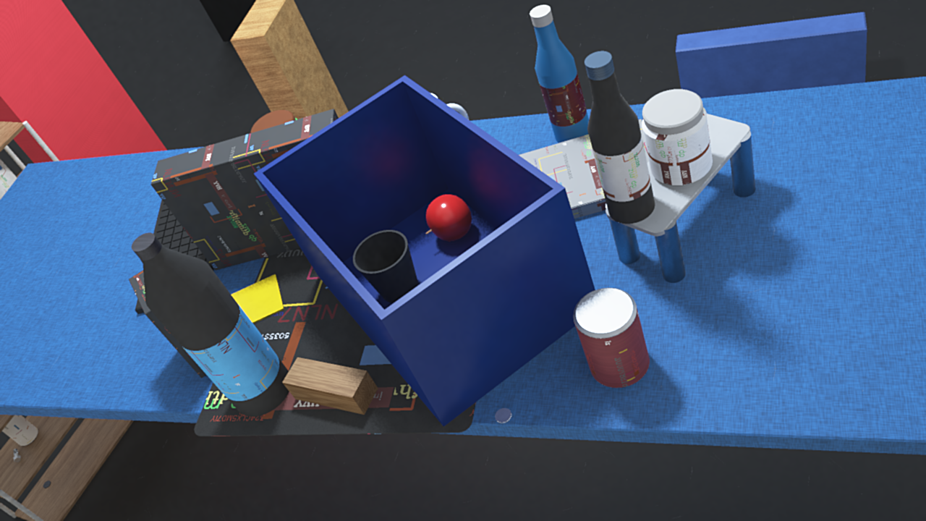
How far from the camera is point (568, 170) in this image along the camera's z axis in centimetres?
132.0

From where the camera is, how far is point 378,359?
1207mm

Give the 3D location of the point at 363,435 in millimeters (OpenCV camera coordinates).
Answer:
(-234, 413, 2043)

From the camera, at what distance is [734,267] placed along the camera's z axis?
113.1 cm

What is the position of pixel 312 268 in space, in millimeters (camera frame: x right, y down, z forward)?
(-238, 13, 1376)

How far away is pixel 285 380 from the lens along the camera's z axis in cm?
117.5

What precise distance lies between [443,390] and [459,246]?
11.98 inches

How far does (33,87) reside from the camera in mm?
2292

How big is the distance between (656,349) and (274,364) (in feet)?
1.672

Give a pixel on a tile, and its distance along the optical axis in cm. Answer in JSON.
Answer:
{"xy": [260, 299], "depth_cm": 135.9}

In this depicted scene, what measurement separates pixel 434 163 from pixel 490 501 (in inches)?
32.04

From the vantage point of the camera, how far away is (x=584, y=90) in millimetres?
2680

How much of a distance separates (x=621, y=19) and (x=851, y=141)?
177.4 cm

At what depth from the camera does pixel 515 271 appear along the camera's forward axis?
3.364ft

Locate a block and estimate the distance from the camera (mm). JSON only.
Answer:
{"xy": [330, 385], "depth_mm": 1145}

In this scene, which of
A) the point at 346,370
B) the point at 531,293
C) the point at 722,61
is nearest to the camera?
the point at 531,293

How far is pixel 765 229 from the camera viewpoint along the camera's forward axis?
115.9 cm

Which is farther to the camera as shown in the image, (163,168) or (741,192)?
(163,168)

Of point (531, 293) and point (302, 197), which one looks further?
point (302, 197)
